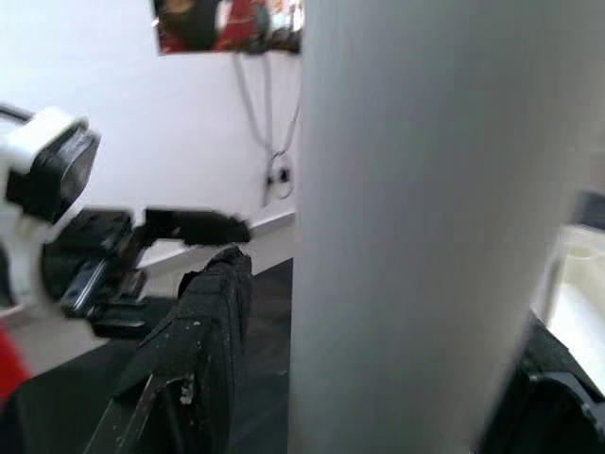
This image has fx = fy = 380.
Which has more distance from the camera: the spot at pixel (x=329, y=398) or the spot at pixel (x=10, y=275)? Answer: The spot at pixel (x=10, y=275) is more distant.
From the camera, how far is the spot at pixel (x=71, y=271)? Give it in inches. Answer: The spot at pixel (x=71, y=271) sits about 8.0 inches away.
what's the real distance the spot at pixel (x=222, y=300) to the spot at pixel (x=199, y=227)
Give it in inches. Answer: Somewhere around 7.2 inches.
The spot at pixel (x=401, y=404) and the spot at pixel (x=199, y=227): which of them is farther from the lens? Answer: The spot at pixel (x=199, y=227) is the farther one.
